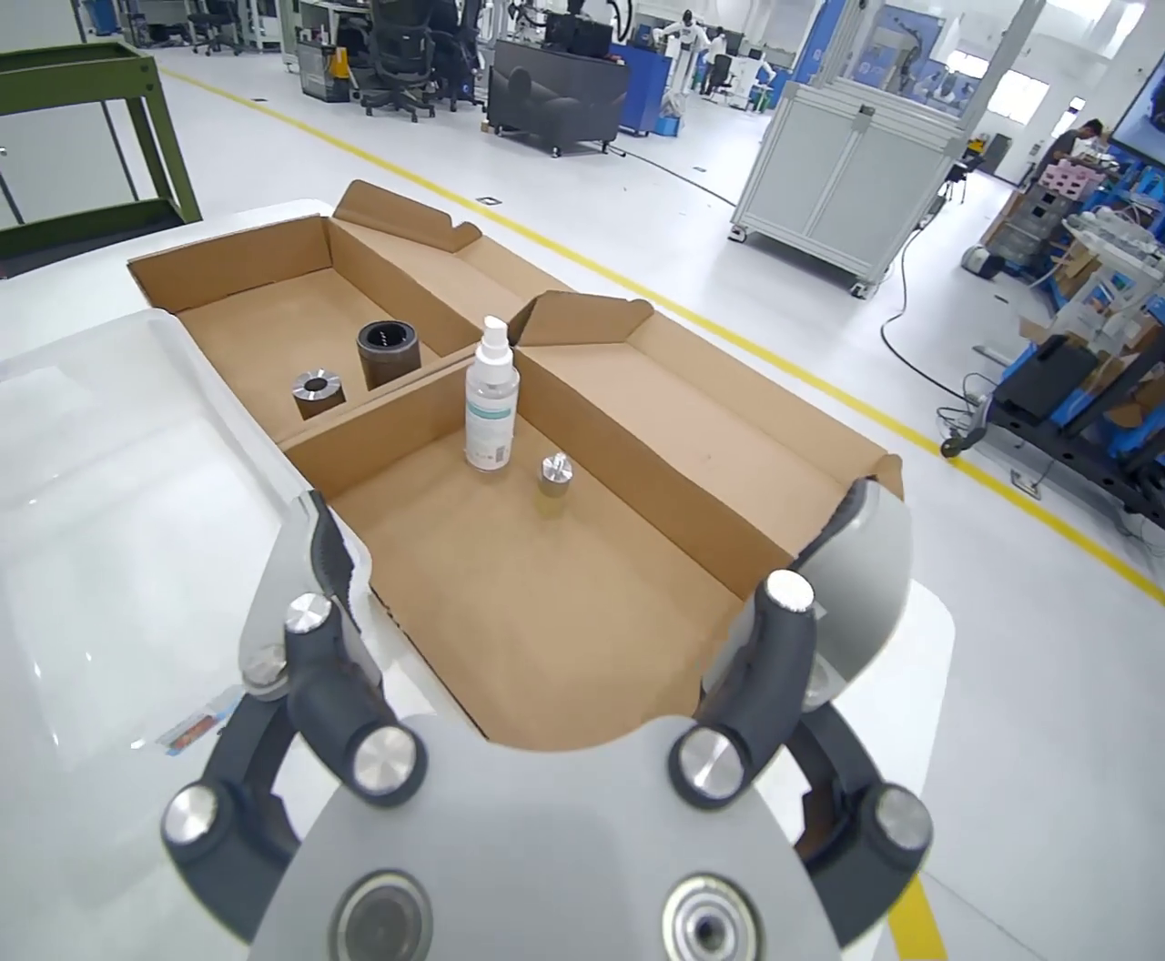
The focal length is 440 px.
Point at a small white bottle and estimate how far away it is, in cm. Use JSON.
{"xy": [491, 381], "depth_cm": 31.1}
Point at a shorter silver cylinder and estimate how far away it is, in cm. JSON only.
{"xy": [317, 391], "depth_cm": 36.7}
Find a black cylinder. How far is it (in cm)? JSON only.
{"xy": [390, 348], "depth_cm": 36.3}
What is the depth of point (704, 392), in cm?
50.6
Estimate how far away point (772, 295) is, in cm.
216.8
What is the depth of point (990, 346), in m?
2.189
